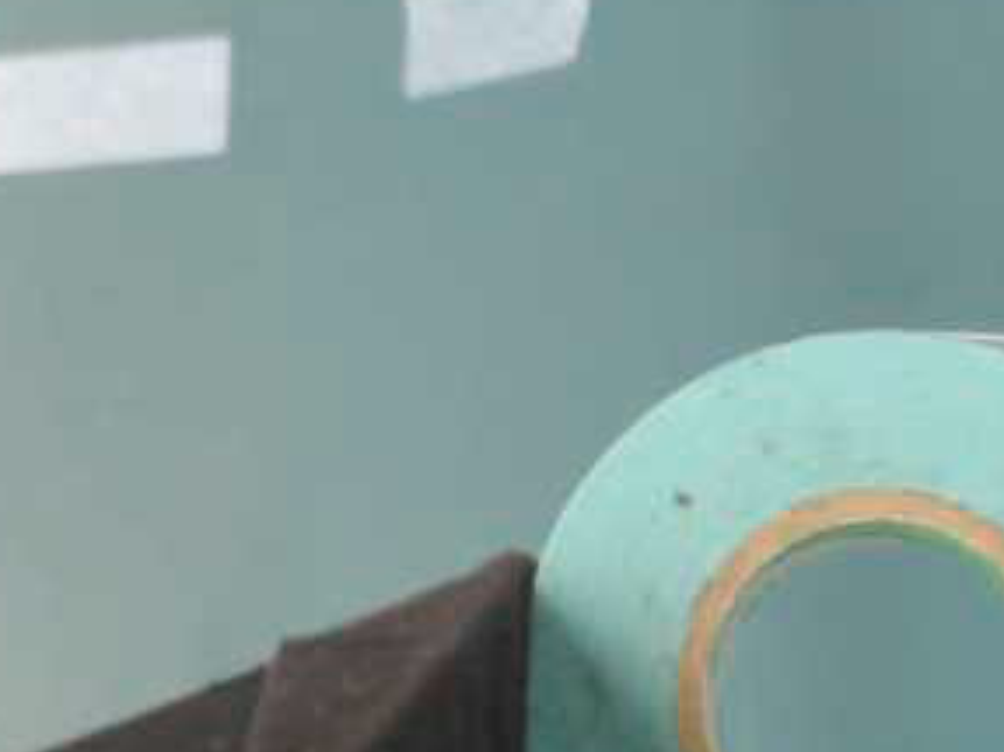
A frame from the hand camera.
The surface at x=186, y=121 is 0.0 cm above the work surface.
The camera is 28.0 cm above the work surface.
